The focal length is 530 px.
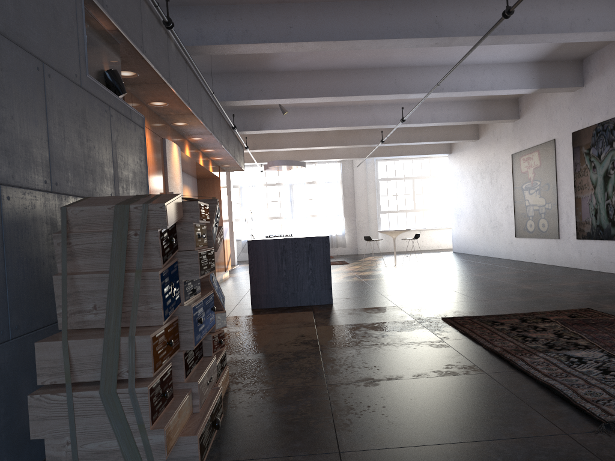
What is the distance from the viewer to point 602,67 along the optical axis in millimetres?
9378

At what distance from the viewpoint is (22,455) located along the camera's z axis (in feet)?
7.93

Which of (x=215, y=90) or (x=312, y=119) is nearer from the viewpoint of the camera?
(x=215, y=90)

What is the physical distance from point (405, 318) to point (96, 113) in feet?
12.6

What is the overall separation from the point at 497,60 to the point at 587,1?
271 cm

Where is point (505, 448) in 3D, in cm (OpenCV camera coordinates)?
(81, 95, 245)

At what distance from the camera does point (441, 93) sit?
32.6ft

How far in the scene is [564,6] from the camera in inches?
276

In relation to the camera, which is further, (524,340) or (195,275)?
(524,340)

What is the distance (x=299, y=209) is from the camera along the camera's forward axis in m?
21.1

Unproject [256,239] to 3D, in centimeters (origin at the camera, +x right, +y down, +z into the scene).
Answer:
(-103, -3, 745)

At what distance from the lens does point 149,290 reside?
7.78 feet

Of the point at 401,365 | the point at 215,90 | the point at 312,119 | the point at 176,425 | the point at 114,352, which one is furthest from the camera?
the point at 312,119

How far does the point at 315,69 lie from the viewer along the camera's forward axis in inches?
381

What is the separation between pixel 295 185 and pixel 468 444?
18978 millimetres

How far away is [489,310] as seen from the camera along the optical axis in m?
6.25

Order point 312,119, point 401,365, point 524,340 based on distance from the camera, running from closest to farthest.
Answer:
point 401,365, point 524,340, point 312,119

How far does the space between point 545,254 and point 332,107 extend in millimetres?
5953

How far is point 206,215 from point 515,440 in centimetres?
201

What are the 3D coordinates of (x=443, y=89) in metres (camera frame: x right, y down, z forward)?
(2.10, -2.84, 9.86)

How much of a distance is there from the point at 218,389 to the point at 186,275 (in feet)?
2.41

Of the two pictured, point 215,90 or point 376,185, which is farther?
point 376,185

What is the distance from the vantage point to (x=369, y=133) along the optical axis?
1560 cm
